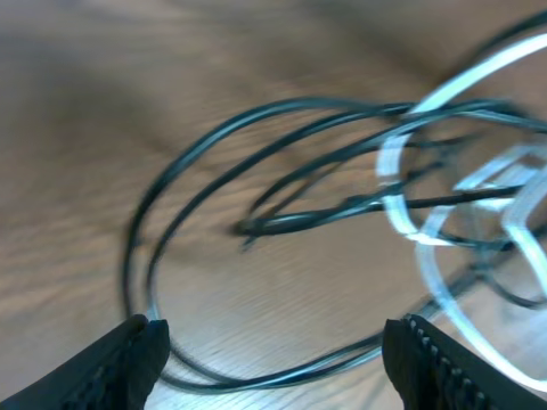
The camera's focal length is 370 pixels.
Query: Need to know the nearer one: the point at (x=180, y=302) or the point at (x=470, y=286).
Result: the point at (x=180, y=302)
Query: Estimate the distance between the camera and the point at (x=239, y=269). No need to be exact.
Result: about 33 centimetres
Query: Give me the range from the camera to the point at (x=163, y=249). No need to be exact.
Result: about 31 centimetres
